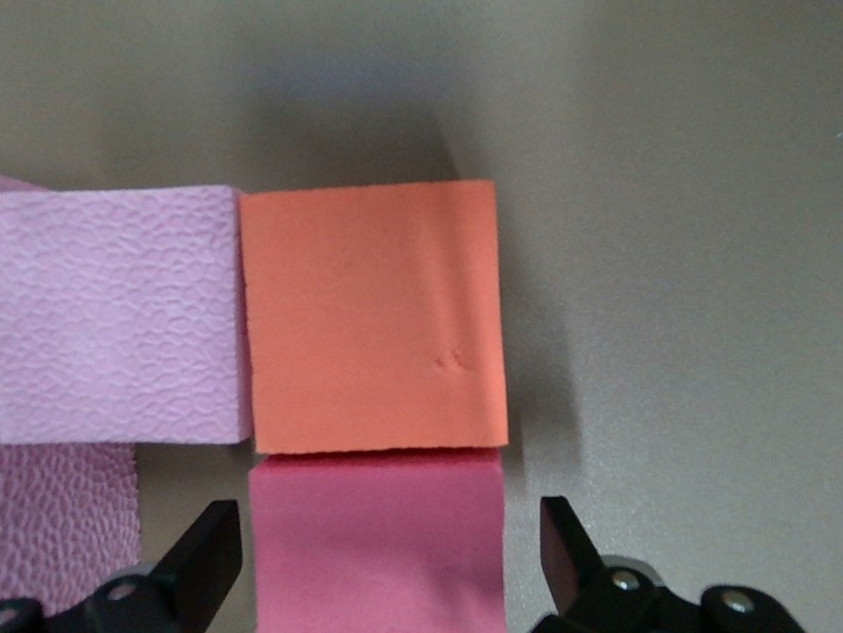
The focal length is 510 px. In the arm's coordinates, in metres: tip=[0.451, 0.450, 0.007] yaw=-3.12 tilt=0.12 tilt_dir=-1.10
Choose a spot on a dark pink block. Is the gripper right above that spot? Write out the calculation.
Dark pink block: at (376, 541)
Spot straight below the gripper: (391, 504)
Error right in the picture ≈ 0.001 m
Error up in the picture ≈ 0.007 m (measured parallel to the ground, though from here the point appears below the landing spot)
Picture right, in the arm's axes = (cos(yaw), sin(yaw)) = (cos(-3.12), sin(-3.12)) = (-1.000, -0.022)
Picture up, in the arm's axes = (-sin(yaw), cos(yaw)) = (0.022, -1.000)
Move = error right × picture right + error up × picture up = 0.001 × (-1.000, -0.022) + 0.007 × (0.022, -1.000) = (-0.001, -0.007) m
Goal = tip + move = (0.451, 0.450) + (-0.001, -0.007) = (0.450, 0.443) m
Length of the move = √((-0.001)² + (-0.007)²) = 0.007 m
Lined up (within 0.02 m)? 0.007 < 0.02, so yes
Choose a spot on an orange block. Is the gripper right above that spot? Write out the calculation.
Orange block: at (372, 318)
Spot straight below the gripper: (391, 504)
Error right in the picture ≈ 0.001 m
Error up in the picture ≈ 0.060 m
Picture right, in the arm's axes = (cos(yaw), sin(yaw)) = (cos(-3.12), sin(-3.12)) = (-1.000, -0.022)
Picture up, in the arm's axes = (-sin(yaw), cos(yaw)) = (0.022, -1.000)
Move = error right × picture right + error up × picture up = 0.001 × (-1.000, -0.022) + 0.060 × (0.022, -1.000) = (0.000, -0.060) m
Goal = tip + move = (0.451, 0.450) + (0.000, -0.060) = (0.451, 0.390) m
Length of the move = √(0.000² + (-0.060)²) = 0.060 m
Lined up (within 0.02 m)? 0.060 ≥ 0.02, so no
